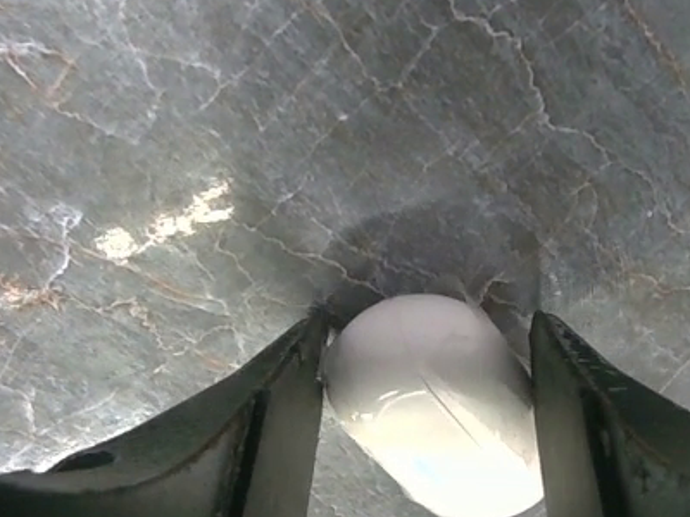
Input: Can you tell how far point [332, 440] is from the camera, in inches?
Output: around 6.9 inches
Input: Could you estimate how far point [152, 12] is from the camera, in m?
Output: around 0.115 metres
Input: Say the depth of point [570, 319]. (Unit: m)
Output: around 0.152 metres
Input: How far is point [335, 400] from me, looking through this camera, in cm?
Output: around 14.1 centimetres
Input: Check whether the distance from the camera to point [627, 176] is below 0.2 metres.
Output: yes
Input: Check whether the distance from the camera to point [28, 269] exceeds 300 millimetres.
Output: no
